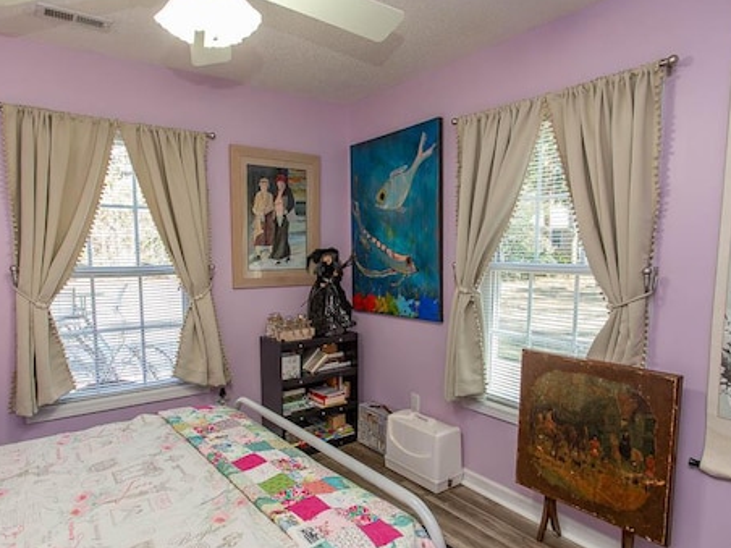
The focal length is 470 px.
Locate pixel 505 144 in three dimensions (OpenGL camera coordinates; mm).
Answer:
(739, 678, -2572)

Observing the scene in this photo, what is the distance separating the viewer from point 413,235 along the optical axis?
3.14 meters

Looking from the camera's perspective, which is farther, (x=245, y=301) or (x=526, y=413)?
(x=245, y=301)

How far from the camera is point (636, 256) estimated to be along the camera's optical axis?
2052 mm

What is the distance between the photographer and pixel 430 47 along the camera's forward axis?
273cm

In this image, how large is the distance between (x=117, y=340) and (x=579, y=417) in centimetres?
259

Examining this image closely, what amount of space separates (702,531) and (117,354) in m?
3.09

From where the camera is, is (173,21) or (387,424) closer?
(173,21)

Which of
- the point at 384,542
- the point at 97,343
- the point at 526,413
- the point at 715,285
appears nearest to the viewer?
the point at 384,542

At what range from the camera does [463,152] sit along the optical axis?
2780mm

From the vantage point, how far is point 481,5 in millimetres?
2271

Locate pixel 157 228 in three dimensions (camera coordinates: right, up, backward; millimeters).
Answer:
(-1262, 269, -2862)

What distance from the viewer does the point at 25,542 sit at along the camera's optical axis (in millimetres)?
1281

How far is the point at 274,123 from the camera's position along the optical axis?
11.1ft

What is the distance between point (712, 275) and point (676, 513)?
3.30 feet

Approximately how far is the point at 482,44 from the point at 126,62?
2042mm

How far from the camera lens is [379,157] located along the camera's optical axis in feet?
11.2

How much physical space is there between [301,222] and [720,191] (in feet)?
8.09

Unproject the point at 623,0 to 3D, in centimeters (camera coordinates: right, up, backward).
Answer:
(113, 119, -217)

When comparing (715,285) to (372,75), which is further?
(372,75)

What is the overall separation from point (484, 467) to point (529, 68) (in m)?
2.23

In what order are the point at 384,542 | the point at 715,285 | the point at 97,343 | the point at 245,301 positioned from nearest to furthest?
1. the point at 384,542
2. the point at 715,285
3. the point at 97,343
4. the point at 245,301

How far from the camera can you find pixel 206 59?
1851mm
